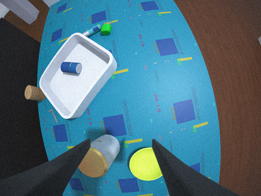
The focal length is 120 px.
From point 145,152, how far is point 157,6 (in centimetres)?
47.7

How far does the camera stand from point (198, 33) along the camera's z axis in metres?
0.938

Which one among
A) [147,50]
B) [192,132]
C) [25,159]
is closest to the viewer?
[192,132]

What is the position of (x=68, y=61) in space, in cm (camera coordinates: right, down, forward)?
(-20.4, -12.2, 33.8)

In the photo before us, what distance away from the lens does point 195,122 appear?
0.916 feet

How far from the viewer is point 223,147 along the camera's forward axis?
803 mm

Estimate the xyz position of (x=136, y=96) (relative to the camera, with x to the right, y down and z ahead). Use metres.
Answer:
(0.015, -0.005, 0.304)

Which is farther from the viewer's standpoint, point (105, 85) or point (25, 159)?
point (25, 159)

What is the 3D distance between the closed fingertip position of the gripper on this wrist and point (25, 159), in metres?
0.712

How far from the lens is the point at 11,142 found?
35.2 centimetres

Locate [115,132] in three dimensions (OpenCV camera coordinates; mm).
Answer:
(-41, 93, 301)

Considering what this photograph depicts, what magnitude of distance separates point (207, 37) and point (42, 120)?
1.452 meters

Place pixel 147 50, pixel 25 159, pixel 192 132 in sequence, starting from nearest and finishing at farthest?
pixel 192 132 → pixel 147 50 → pixel 25 159

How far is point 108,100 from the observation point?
31.2cm

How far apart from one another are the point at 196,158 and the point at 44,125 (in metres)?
0.506

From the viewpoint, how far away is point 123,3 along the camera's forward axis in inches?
13.52

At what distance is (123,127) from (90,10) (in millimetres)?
452

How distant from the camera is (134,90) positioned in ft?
1.006

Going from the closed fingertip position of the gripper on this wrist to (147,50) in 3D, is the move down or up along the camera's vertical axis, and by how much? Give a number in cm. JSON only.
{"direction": "up", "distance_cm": 18.5}

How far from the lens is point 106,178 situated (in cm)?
29.0

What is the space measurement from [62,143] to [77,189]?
0.184m

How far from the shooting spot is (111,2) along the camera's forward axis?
351mm

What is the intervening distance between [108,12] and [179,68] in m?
0.319

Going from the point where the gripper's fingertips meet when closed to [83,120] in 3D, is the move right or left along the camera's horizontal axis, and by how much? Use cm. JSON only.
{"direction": "left", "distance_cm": 12.5}

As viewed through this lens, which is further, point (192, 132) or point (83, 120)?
point (83, 120)

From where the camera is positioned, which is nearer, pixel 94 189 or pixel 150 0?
pixel 94 189

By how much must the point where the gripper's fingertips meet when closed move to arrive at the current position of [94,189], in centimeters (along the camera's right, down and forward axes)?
(-10.7, 25.2, 16.9)
